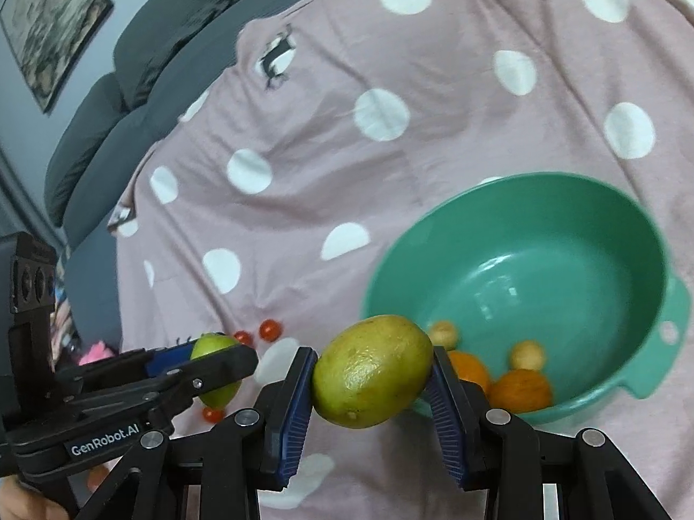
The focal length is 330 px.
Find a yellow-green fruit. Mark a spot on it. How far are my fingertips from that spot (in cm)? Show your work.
Where the fingertips would meet: pixel (375, 360), depth: about 12.9 cm
Yellow-green fruit: pixel (369, 375), depth: about 10.0 cm
Ahead = object depth - fingertip depth = 10.0 - 12.9 = -2.9 cm
Right of the fingertips: about -0.2 cm
Down from the fingertips: about -0.3 cm
Distance = sqrt(ahead^2 + right^2 + down^2) = sqrt((-2.9)^2 + (-0.2)^2 + (-0.3)^2) = 2.9 cm
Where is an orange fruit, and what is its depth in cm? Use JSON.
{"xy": [523, 389], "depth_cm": 17.0}
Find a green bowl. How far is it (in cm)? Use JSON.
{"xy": [559, 261], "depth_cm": 25.3}
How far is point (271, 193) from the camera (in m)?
0.446
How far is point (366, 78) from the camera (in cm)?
36.9
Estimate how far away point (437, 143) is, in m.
0.405
